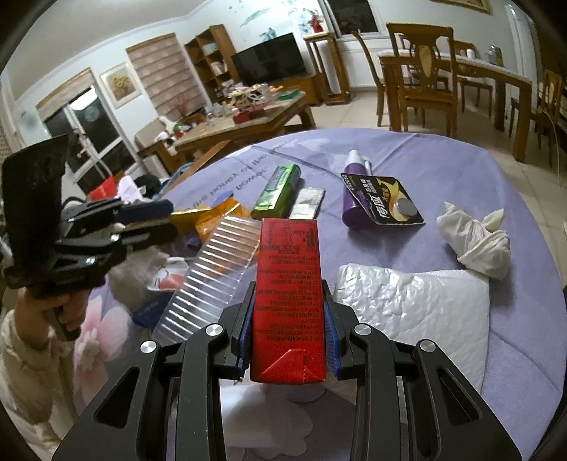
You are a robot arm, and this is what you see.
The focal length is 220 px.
camera-nearest of the spot at column 463, row 161 and the spot at column 323, row 115: the spot at column 463, row 161
the spot at column 318, row 331 camera range: 0.09 m
the spot at column 335, row 73 observed depth: 2.40 m
the spot at column 174, row 142 depth (from camera): 2.17 m
camera-to-spot at column 258, row 294 distance: 0.10 m
the spot at column 265, row 61 distance from lens: 2.52 m
